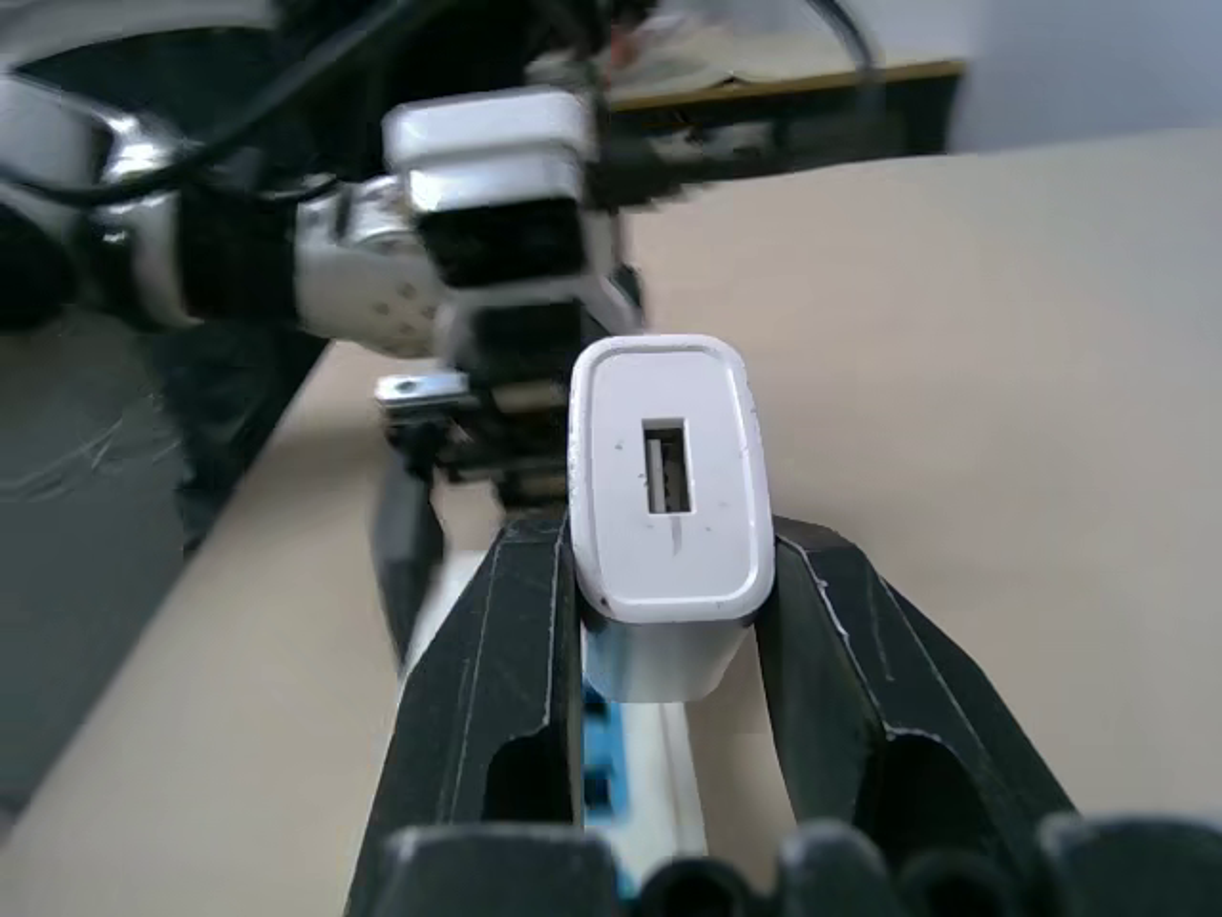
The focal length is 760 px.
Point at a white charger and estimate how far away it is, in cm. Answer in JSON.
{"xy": [669, 478], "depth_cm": 9.1}
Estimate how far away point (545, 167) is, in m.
0.17
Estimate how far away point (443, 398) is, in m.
0.21
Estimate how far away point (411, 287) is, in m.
0.27
